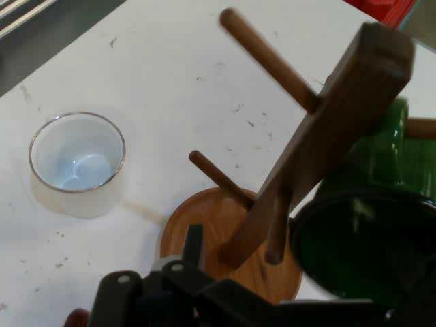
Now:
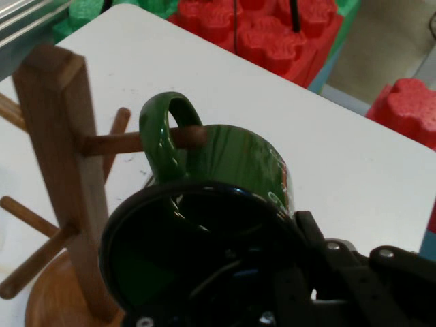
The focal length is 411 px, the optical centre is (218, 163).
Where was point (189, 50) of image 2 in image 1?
out of view
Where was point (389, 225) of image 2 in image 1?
out of view
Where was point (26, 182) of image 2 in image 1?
[141, 126]
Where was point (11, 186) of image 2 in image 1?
[128, 129]
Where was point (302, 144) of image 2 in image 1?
[412, 103]
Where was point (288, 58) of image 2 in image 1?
[388, 4]
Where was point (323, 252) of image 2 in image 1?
on the gripper
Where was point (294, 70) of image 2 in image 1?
[392, 17]
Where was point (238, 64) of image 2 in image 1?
[344, 9]
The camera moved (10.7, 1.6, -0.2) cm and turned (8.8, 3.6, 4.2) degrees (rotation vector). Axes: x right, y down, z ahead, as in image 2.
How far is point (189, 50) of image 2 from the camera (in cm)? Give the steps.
In image 1: out of view, so can't triangulate
Estimated depth ~ 70.4 cm
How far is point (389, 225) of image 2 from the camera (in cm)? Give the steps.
In image 1: out of view, so can't triangulate
Estimated depth ~ 53.8 cm
